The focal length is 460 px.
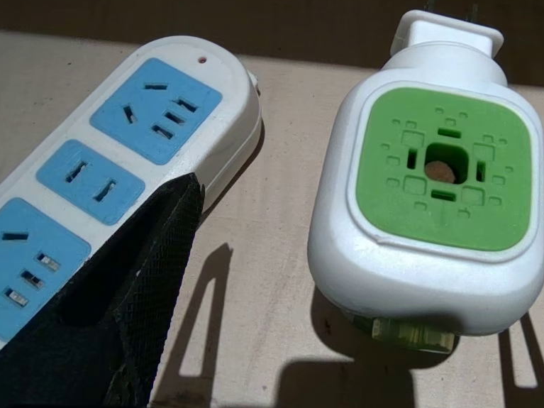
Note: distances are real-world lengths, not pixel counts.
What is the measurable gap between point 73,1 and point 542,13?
224 mm

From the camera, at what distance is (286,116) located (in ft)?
0.633

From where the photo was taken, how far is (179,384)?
6.02 inches

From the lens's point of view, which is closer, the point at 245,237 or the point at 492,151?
the point at 492,151

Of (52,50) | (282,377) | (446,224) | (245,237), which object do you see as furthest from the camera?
(52,50)

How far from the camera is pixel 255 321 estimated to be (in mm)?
159

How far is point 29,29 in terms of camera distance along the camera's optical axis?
8.89 inches

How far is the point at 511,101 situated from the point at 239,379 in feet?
0.384

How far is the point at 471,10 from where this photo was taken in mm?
207

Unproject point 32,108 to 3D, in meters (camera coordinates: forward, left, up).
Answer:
(0.206, 0.098, 0.040)

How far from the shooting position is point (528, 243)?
8.0cm

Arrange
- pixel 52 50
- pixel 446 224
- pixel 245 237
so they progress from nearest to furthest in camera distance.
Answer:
1. pixel 446 224
2. pixel 245 237
3. pixel 52 50

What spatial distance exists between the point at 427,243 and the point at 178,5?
0.190m

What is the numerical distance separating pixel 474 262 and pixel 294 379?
8.9cm

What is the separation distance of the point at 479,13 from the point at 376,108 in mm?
154

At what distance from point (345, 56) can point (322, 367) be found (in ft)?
0.437

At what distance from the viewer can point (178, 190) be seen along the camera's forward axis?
0.362ft

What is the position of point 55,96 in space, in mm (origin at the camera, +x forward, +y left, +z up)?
(208, 90, 45)

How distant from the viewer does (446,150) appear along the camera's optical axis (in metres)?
0.091

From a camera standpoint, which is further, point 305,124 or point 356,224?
point 305,124

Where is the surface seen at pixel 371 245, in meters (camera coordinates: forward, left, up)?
(0.085, -0.019, -0.008)

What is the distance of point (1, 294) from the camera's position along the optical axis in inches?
5.53

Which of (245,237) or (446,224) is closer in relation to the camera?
(446,224)
